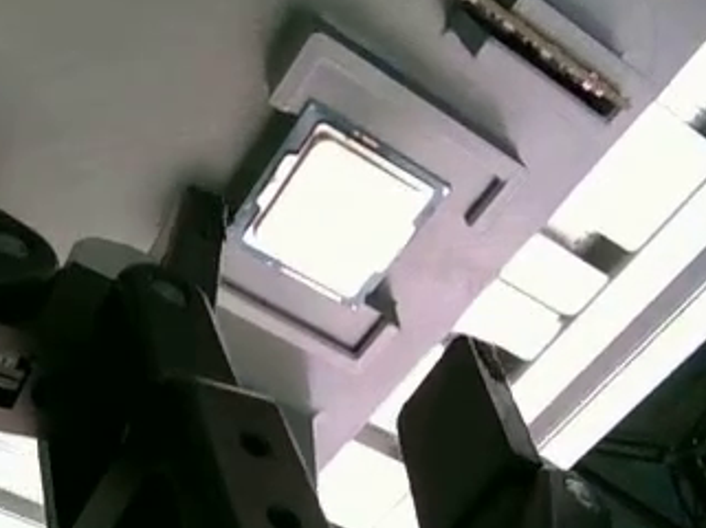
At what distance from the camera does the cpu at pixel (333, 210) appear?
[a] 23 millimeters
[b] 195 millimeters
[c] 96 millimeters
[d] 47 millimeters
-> [b] 195 millimeters
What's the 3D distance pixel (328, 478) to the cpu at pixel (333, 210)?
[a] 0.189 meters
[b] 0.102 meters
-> [b] 0.102 meters
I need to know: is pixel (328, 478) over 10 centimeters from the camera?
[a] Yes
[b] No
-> [a] Yes
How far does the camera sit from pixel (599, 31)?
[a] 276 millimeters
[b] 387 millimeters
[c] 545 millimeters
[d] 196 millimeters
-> [d] 196 millimeters
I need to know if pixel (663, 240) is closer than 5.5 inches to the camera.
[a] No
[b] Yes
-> [a] No
